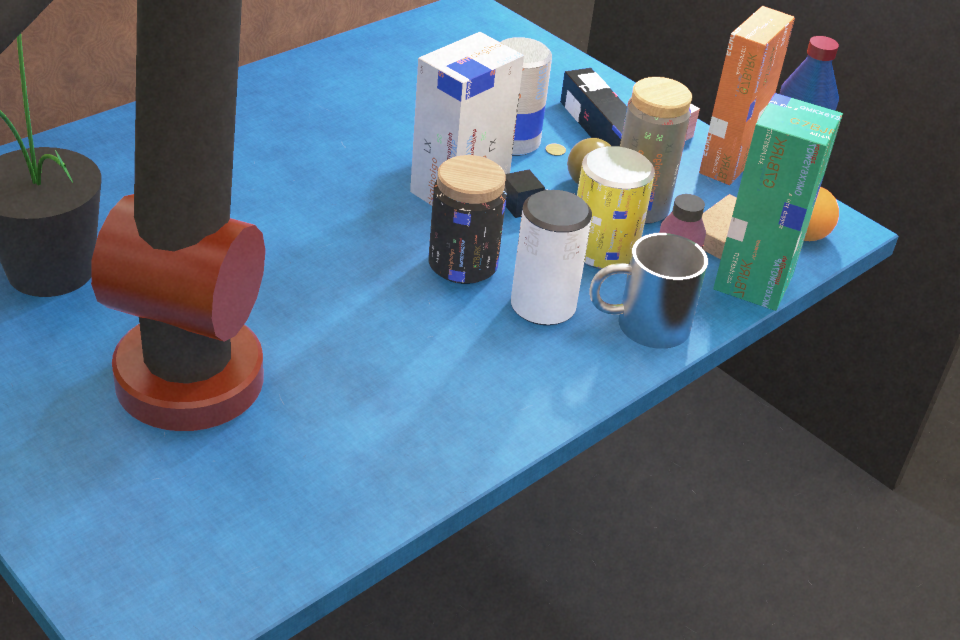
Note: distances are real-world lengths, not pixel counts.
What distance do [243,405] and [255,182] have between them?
0.362 metres

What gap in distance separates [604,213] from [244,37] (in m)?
0.555

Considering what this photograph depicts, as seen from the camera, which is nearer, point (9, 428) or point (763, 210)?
point (9, 428)

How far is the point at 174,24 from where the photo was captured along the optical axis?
37.27 inches

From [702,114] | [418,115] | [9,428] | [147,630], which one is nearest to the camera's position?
[147,630]

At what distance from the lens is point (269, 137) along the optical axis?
4.887ft

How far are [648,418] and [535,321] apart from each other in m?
0.845

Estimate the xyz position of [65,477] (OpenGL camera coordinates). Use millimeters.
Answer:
(-344, -131, -1074)

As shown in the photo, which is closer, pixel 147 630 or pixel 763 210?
pixel 147 630

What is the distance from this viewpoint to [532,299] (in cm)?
125.3

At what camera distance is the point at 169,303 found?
1.044m

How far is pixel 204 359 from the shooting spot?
3.643 ft

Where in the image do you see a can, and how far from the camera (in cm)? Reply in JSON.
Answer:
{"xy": [550, 256], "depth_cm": 121.5}

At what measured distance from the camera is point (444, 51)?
133.6 centimetres

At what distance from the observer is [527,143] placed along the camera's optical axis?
1492 millimetres

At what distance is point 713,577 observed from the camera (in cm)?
183.4

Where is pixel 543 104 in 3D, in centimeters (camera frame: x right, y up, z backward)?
(7.2, 24.6, -147.4)

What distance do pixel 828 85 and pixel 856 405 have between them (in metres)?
0.750
